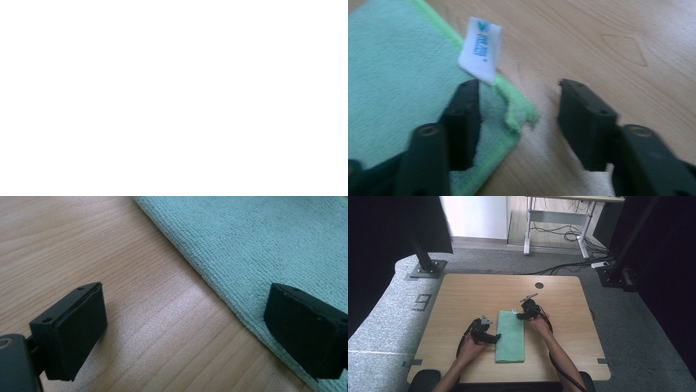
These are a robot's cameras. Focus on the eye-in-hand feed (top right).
1. Verify: width of the small white label at (480,49) > 3.1 cm?
Nope
2. Please report the distance between the lens and the small white label at (480,49). Answer in centimetres.
9.9
